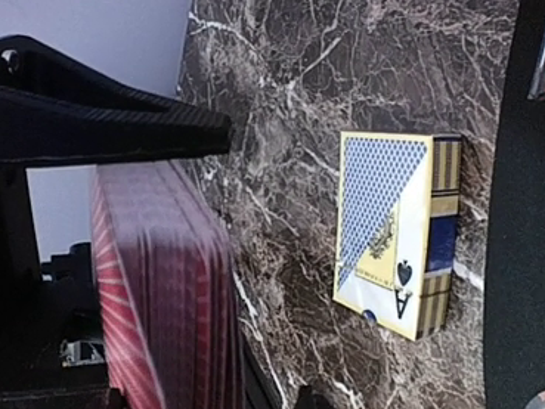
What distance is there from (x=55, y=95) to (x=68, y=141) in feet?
0.13

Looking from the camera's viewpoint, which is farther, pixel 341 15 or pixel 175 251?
pixel 341 15

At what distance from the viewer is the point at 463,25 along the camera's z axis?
0.20m

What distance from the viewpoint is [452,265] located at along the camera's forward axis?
0.22 metres

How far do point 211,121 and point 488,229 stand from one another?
13.8cm

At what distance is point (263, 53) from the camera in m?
0.36

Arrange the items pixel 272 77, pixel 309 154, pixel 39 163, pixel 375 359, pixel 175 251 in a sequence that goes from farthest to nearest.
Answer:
pixel 272 77 → pixel 309 154 → pixel 375 359 → pixel 39 163 → pixel 175 251

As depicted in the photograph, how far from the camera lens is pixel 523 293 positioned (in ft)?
0.60

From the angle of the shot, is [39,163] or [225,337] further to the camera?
[39,163]

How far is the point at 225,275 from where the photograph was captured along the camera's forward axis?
75 mm

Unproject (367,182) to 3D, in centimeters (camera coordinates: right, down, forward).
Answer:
(4.5, -1.0, 24.1)

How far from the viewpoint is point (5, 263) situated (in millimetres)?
150

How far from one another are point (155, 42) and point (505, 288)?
0.47 metres

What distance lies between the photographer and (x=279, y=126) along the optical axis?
35.2cm

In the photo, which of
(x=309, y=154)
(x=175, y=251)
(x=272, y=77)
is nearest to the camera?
(x=175, y=251)

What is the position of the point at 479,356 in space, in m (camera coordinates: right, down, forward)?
(0.092, 0.068, 0.207)

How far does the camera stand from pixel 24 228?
16.0 centimetres

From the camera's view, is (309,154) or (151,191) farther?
(309,154)

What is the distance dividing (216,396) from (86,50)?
1.692 feet

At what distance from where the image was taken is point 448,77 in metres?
0.21

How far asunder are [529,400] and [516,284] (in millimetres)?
48

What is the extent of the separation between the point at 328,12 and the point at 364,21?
0.04 meters

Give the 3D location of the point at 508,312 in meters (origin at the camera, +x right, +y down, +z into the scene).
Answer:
(0.097, 0.045, 0.190)
